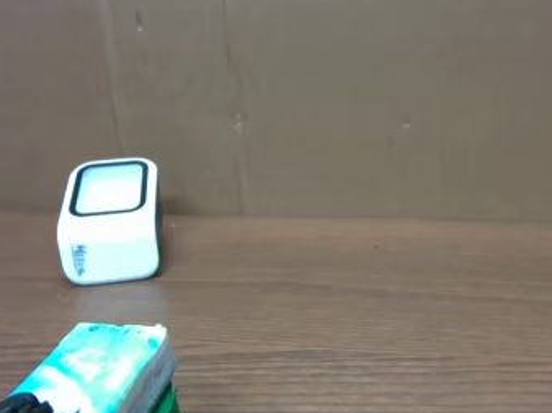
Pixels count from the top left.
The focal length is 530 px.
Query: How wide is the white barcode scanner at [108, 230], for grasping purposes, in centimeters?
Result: approx. 9.3 centimeters
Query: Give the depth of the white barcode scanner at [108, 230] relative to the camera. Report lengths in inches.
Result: approx. 19.3 inches
